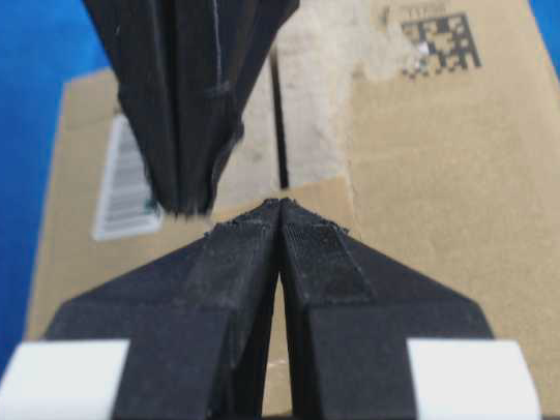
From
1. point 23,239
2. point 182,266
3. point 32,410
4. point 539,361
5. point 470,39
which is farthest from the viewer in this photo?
point 23,239

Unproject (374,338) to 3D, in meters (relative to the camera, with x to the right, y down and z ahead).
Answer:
(0.010, 0.013, 0.068)

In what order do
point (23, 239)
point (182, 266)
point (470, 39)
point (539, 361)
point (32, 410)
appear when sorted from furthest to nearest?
point (23, 239)
point (470, 39)
point (539, 361)
point (182, 266)
point (32, 410)

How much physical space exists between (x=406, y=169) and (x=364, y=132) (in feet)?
0.070

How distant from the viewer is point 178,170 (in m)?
0.121

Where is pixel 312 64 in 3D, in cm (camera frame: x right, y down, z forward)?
(1.2, -5.5, 25.0)

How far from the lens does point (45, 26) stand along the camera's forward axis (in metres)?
0.510

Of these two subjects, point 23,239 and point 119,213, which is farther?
point 23,239

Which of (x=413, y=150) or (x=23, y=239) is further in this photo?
(x=23, y=239)

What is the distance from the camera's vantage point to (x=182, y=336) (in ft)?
0.225

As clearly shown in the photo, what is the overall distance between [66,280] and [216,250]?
0.156m

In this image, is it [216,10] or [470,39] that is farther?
[470,39]

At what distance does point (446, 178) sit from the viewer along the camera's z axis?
0.211 metres

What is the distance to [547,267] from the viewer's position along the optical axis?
0.620 feet

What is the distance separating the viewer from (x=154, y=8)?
11.0 cm

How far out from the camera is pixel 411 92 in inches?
9.21

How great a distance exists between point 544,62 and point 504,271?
0.086 metres

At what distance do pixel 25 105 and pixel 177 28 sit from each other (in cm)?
39.1

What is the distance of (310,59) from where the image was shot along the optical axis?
25.1 cm

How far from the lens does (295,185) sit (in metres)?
0.223

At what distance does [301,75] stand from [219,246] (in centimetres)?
15.8

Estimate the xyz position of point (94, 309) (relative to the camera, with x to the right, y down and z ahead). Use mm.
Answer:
(-20, 11, 72)
